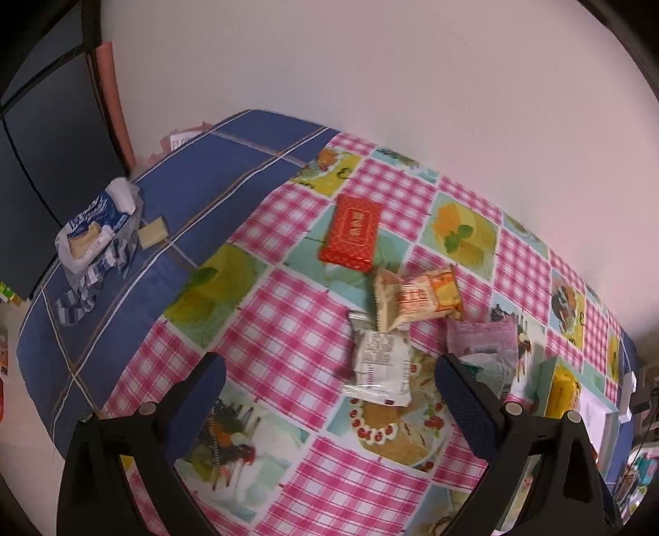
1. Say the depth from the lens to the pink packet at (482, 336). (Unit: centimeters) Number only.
21.4
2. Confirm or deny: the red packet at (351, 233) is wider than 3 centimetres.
yep
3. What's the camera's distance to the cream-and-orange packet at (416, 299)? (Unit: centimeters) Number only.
22.3
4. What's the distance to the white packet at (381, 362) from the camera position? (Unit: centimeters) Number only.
20.9
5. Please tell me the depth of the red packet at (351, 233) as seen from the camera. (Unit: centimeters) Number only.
28.4
